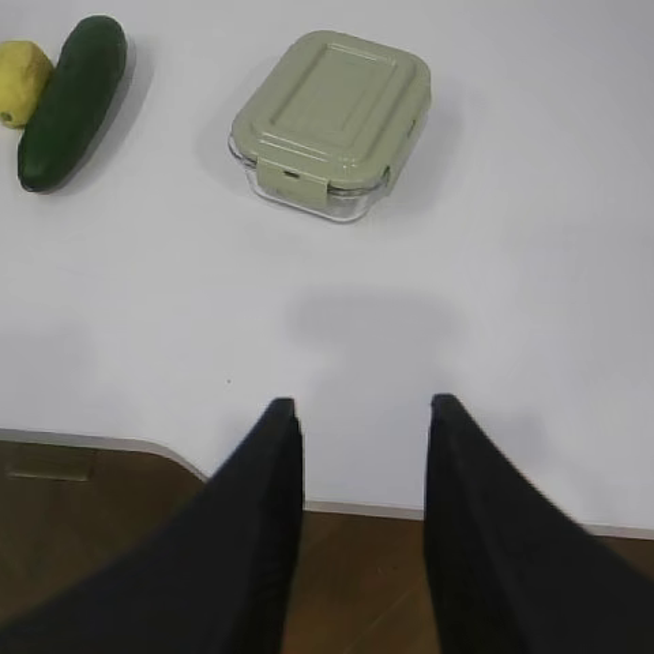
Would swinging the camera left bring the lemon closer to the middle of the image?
yes
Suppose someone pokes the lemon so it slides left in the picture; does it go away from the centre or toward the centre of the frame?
away from the centre
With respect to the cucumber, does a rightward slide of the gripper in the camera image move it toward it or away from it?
away from it
